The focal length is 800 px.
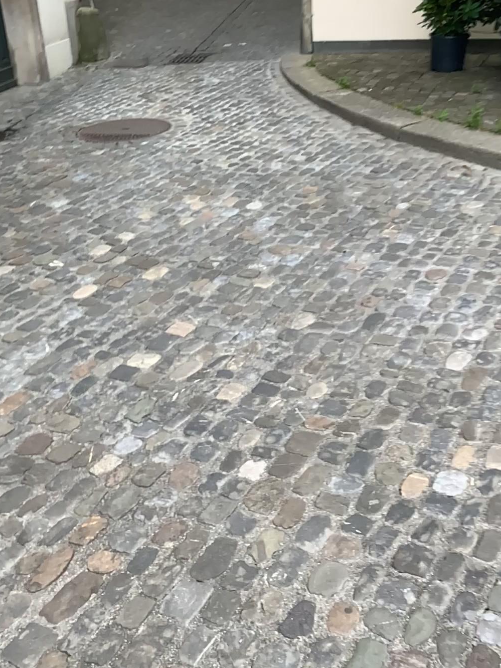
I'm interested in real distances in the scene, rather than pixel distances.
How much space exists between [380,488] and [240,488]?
15.4 inches

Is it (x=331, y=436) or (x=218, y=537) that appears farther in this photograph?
(x=331, y=436)

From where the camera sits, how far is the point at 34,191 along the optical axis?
492 centimetres

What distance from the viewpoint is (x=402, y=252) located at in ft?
12.2

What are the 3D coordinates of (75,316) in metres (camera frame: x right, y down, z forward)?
(-0.72, -0.07, 3.32)

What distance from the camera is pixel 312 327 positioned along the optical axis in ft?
10.2

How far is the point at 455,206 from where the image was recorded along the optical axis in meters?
4.18

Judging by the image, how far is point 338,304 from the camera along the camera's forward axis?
3268mm

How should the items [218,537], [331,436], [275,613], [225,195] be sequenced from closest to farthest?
[275,613] < [218,537] < [331,436] < [225,195]

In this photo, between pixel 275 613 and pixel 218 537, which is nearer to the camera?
pixel 275 613

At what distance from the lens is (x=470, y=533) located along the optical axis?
203 centimetres

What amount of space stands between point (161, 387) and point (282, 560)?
953mm

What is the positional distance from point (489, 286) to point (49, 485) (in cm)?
197

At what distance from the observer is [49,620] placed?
1869 mm

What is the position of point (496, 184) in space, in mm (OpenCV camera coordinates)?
(1380, -839, 4479)

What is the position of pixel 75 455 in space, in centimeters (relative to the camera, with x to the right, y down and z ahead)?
(-53, 37, 246)

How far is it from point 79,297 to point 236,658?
207cm

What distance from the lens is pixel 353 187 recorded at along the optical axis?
14.7 feet

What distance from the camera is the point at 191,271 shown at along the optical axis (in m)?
3.67

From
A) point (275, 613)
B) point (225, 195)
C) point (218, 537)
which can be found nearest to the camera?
point (275, 613)

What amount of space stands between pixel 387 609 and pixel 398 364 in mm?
1116

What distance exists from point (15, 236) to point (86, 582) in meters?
2.71
